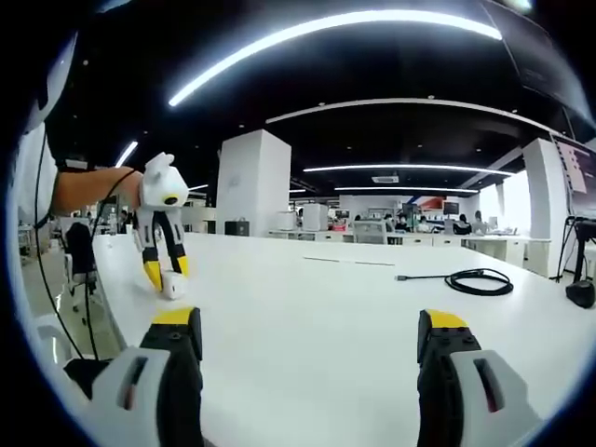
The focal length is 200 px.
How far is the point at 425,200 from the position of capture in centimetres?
514.9

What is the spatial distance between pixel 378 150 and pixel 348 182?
1433 millimetres

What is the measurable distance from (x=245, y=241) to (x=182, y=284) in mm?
971

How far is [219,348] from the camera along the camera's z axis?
0.470ft

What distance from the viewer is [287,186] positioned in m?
3.92

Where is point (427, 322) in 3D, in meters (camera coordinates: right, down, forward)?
(0.068, 0.054, 0.087)

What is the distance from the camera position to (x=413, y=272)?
0.44 m

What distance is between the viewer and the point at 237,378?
0.11m

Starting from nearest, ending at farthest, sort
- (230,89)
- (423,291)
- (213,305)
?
(213,305)
(423,291)
(230,89)

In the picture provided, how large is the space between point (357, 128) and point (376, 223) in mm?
2142

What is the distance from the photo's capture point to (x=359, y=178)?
16.962ft

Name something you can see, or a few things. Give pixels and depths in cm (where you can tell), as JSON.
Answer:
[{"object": "charger adapter", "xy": [172, 285], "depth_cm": 22.9}, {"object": "small plug", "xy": [399, 277], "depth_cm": 37.8}, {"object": "black stand", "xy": [579, 290]}]

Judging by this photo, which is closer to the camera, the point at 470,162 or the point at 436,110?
the point at 436,110

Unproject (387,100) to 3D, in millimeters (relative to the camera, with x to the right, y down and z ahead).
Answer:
(1134, -1828, 2229)

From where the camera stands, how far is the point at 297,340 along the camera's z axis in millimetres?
174

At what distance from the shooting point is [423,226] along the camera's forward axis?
5.38 m

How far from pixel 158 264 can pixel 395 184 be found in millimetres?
5782
